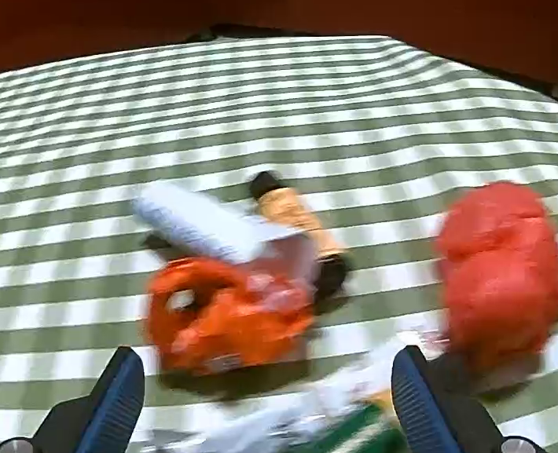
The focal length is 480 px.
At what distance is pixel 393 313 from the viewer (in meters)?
0.200

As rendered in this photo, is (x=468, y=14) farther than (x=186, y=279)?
Yes

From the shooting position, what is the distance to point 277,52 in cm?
45.4

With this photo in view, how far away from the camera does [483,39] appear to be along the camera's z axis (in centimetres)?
152.7

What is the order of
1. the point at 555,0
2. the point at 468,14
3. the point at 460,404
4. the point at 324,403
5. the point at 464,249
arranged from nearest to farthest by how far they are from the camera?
1. the point at 460,404
2. the point at 324,403
3. the point at 464,249
4. the point at 555,0
5. the point at 468,14

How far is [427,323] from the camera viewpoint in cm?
19.4

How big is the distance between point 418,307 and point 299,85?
0.246 m

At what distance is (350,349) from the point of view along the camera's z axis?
0.188 m

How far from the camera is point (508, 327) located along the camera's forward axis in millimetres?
154

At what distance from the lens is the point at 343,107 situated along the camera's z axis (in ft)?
1.097

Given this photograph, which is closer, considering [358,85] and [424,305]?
[424,305]

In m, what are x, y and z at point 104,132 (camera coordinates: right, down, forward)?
(-0.129, -0.071, 0.341)

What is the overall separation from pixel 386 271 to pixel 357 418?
0.088 meters

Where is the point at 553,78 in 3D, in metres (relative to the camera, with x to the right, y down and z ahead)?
(0.987, -0.537, 1.484)

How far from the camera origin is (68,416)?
85mm

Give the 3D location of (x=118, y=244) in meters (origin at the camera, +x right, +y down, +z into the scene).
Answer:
(-0.083, 0.009, 0.240)

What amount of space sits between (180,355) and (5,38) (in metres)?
1.315

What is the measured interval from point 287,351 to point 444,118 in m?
0.211

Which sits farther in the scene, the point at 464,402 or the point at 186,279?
the point at 186,279

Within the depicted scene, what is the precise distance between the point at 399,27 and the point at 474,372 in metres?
1.724

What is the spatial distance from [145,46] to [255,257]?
5.435 feet

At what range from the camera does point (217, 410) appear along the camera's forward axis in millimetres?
171

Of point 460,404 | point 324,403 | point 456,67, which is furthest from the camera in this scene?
point 456,67
